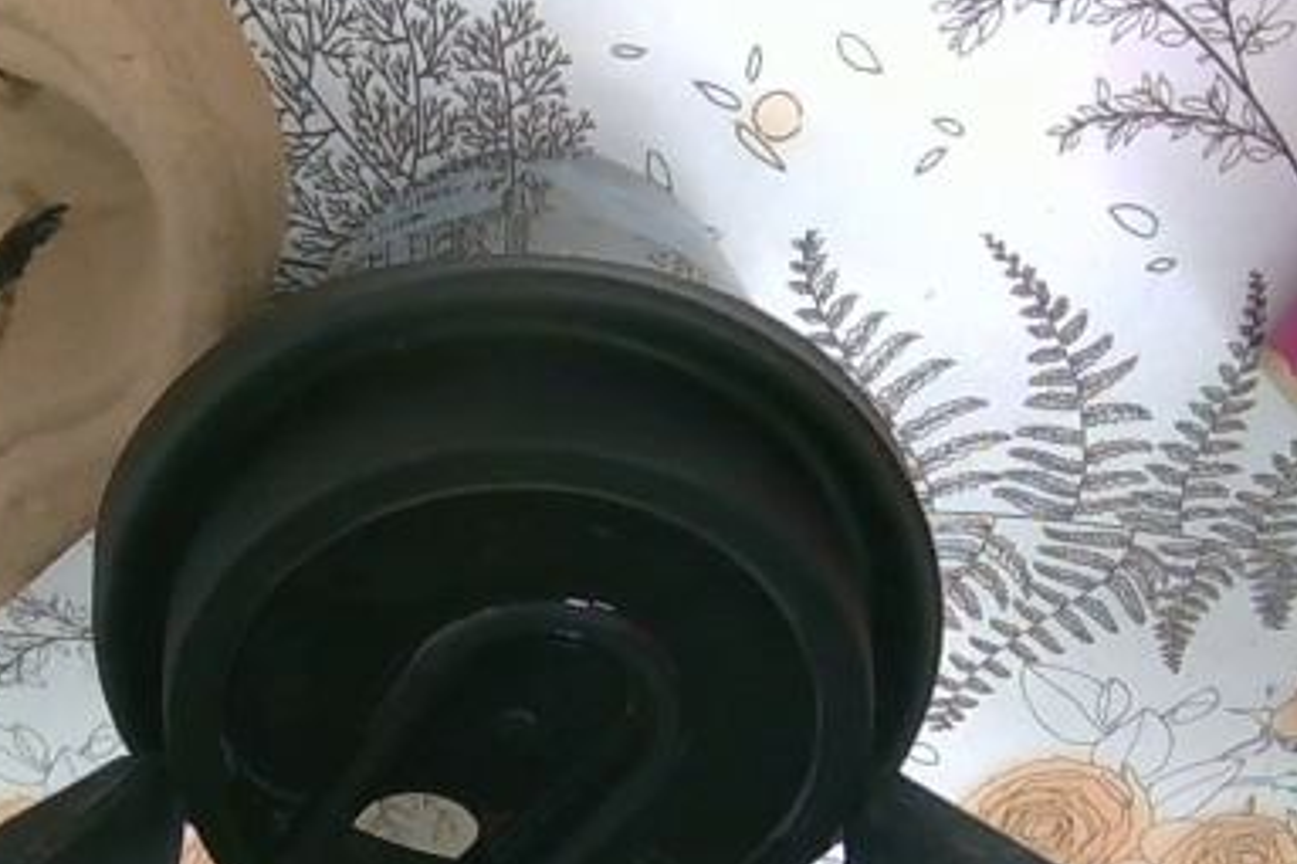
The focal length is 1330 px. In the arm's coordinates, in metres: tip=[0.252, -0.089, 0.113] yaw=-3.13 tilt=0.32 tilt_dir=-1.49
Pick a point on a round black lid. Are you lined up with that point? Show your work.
Round black lid: pixel (519, 618)
Spot straight below the gripper: (506, 792)
Offset right in the picture: about 0.001 m
Offset up in the picture: about 0.027 m
Picture right, in the arm's axes = (cos(yaw), sin(yaw)) = (cos(-3.13), sin(-3.13)) = (-1.000, -0.012)
Picture up, in the arm's axes = (-sin(yaw), cos(yaw)) = (0.012, -1.000)
Move = offset right * picture right + offset up * picture up = 0.001 * (-1.000, -0.012) + 0.027 * (0.012, -1.000) = (-0.001, -0.027) m
New position = tip + move = (0.252, -0.089) + (-0.001, -0.027) = (0.251, -0.116) m
Distance to move = sqrt((-0.001)^2 + (-0.027)^2) = 0.027 m
Lined up (within 0.02 m)? 0.027 >= 0.02, so no
